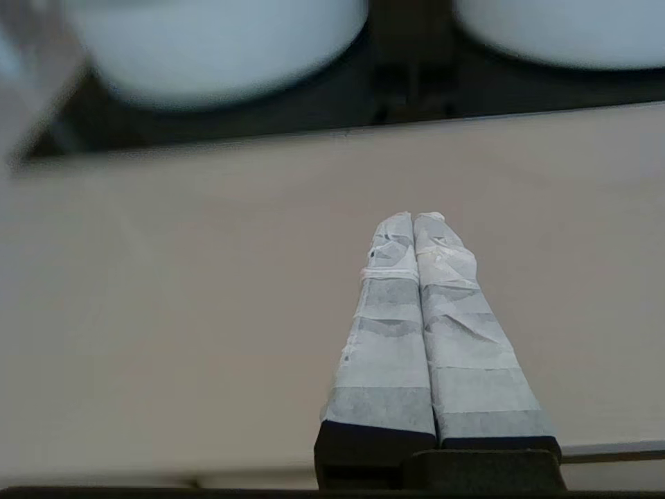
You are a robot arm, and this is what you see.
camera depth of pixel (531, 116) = 37 centimetres
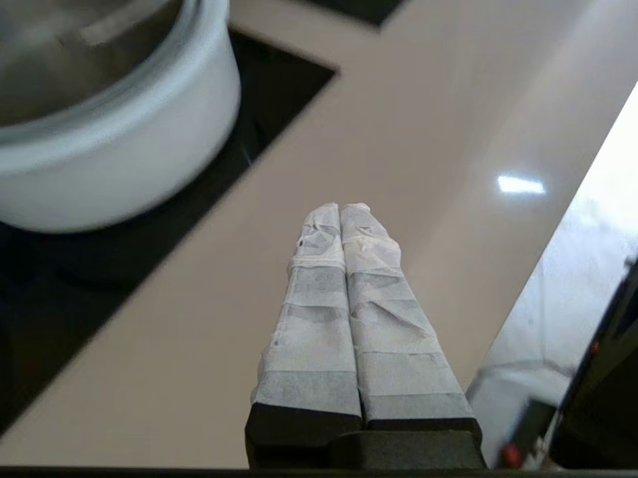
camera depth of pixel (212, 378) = 34 centimetres
